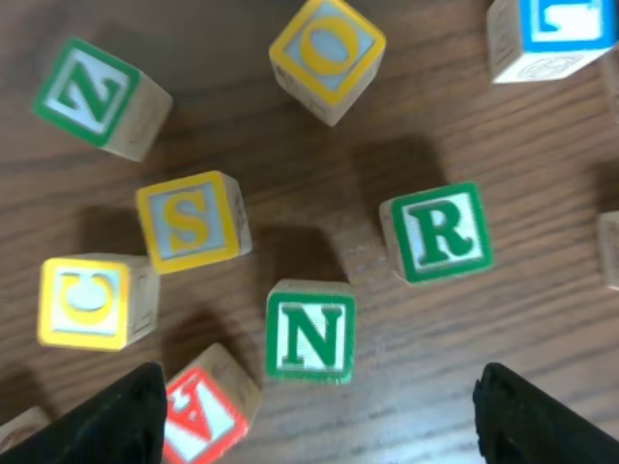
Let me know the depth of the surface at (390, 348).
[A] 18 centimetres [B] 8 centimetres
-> [A] 18 centimetres
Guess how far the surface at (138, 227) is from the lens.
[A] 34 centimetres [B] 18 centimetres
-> [B] 18 centimetres
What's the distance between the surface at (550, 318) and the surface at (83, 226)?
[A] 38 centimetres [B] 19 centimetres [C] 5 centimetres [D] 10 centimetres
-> [B] 19 centimetres
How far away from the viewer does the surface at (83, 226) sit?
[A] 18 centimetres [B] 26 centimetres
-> [A] 18 centimetres
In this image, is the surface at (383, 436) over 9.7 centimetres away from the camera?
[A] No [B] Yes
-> [B] Yes
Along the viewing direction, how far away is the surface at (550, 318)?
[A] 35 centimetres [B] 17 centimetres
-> [B] 17 centimetres
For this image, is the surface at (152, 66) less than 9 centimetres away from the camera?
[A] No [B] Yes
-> [A] No
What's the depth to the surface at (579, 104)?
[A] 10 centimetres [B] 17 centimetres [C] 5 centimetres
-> [B] 17 centimetres
